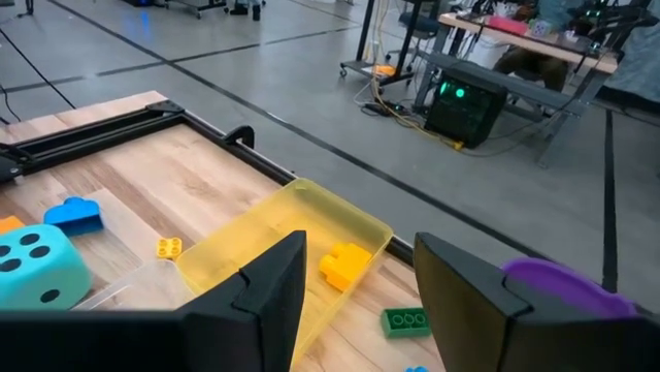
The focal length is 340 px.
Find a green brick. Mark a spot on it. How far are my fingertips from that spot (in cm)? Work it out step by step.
Where the fingertips would meet: at (363, 244), depth ≈ 10.9 cm
Green brick: at (405, 320), depth ≈ 44.1 cm
Ahead = object depth − fingertip depth = 44.1 − 10.9 = 33.2 cm
Right of the fingertips ≈ 8.8 cm
Down from the fingertips ≈ 15.7 cm
Total distance = √(ahead² + right² + down²) = √(33.2² + 8.8² + 15.7²) = 37.8 cm
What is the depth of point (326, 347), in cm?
41.7
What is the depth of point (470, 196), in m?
2.275
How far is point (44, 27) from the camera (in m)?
3.549
